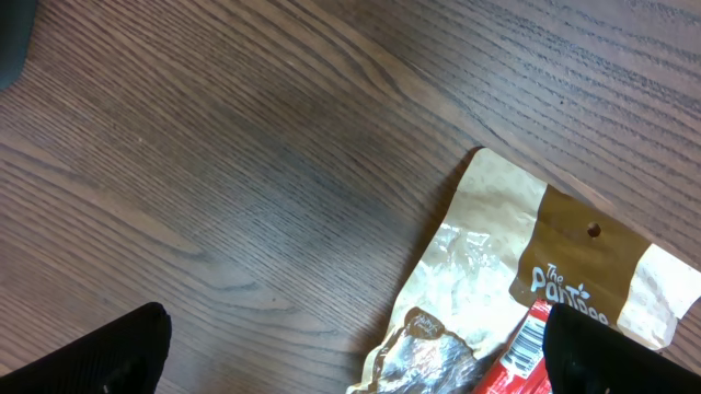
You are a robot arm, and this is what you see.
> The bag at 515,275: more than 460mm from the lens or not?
no
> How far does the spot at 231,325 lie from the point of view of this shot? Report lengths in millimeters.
approximately 249mm
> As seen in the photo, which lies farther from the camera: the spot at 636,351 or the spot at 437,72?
the spot at 437,72
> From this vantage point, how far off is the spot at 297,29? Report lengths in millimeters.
approximately 182mm
